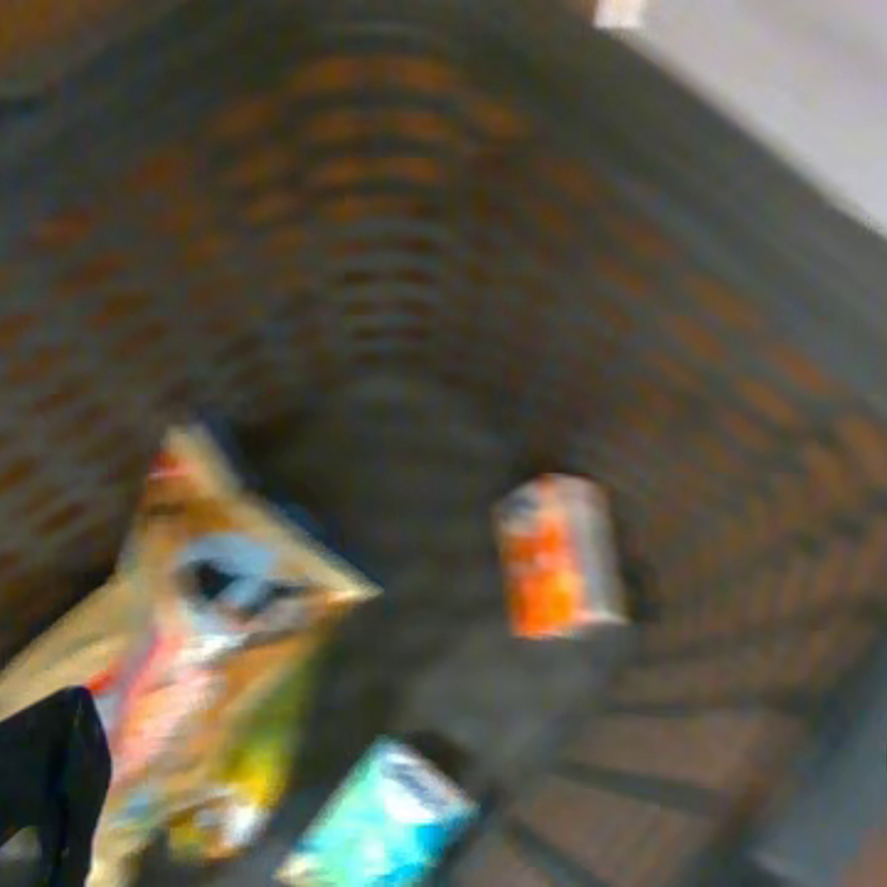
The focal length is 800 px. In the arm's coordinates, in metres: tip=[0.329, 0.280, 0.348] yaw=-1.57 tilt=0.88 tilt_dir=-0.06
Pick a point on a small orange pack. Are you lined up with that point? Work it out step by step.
Small orange pack: pixel (555, 555)
Going straight down, the gripper lands at: (453, 786)
Gap right in the picture ≈ 0.049 m
Gap up in the picture ≈ 0.113 m
Picture right, in the arm's axes = (cos(yaw), sin(yaw)) = (cos(-1.57), sin(-1.57)) = (0.001, -1.000)
Picture up, in the arm's axes = (-sin(yaw), cos(yaw)) = (1.000, 0.001)
Move = gap right × picture right + gap up × picture up = 0.049 × (0.001, -1.000) + 0.113 × (1.000, 0.001) = (0.113, -0.049) m
Target = tip + move = (0.329, 0.280) + (0.113, -0.049) = (0.442, 0.231) m
Distance to move = √(0.113² + (-0.049)²) = 0.123 m
Lined up (within 0.02 m)? 0.123 ≥ 0.02, so no
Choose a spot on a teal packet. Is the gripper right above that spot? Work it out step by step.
Teal packet: pixel (373, 814)
Going straight down, the gripper lands at: (453, 786)
Gap right in the picture ≈ -0.038 m
Gap up in the picture ≈ -0.013 m
Picture right, in the arm's axes = (cos(yaw), sin(yaw)) = (cos(-1.57), sin(-1.57)) = (0.001, -1.000)
Picture up, in the arm's axes = (-sin(yaw), cos(yaw)) = (1.000, 0.001)
Move = gap right × picture right + gap up × picture up = -0.038 × (0.001, -1.000) + (-0.013) × (1.000, 0.001) = (-0.013, 0.038) m
Target = tip + move = (0.329, 0.280) + (-0.013, 0.038) = (0.316, 0.318) m
Distance to move = √((-0.013)² + 0.038²) = 0.040 m
Lined up (within 0.02 m)? 0.040 ≥ 0.02, so no
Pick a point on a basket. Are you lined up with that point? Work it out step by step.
Basket: pixel (452, 247)
Going straight down, the gripper lands at: (453, 786)
Gap right in the picture ≈ -0.011 m
Gap up in the picture ≈ 0.239 m
Picture right, in the arm's axes = (cos(yaw), sin(yaw)) = (cos(-1.57), sin(-1.57)) = (0.001, -1.000)
Picture up, in the arm's axes = (-sin(yaw), cos(yaw)) = (1.000, 0.001)
Move = gap right × picture right + gap up × picture up = -0.011 × (0.001, -1.000) + 0.239 × (1.000, 0.001) = (0.239, 0.011) m
Target = tip + move = (0.329, 0.280) + (0.239, 0.011) = (0.568, 0.291) m
Distance to move = √(0.239² + 0.011²) = 0.239 m
Lined up (within 0.02 m)? 0.239 ≥ 0.02, so no
